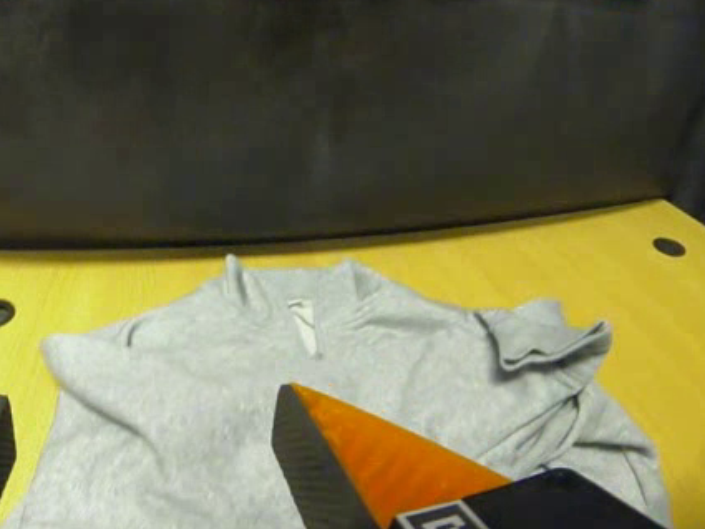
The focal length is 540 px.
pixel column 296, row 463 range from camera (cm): 14
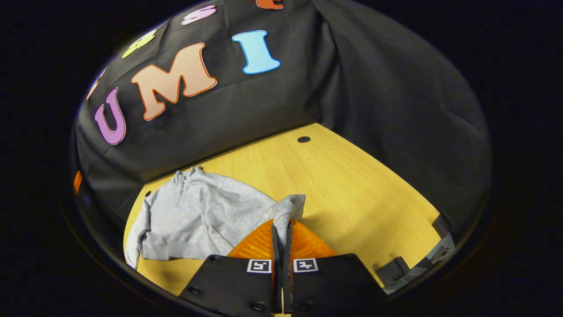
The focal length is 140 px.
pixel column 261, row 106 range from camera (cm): 57
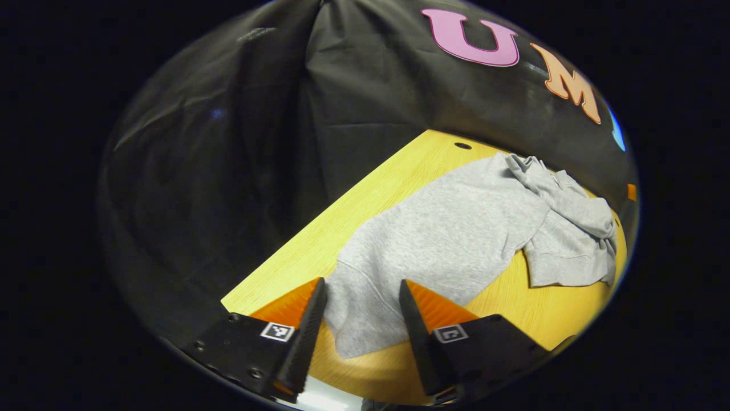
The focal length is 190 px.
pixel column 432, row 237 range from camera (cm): 18
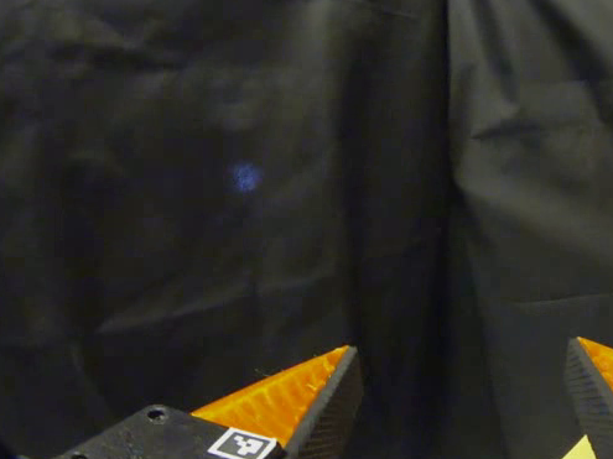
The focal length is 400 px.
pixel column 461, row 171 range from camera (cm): 66
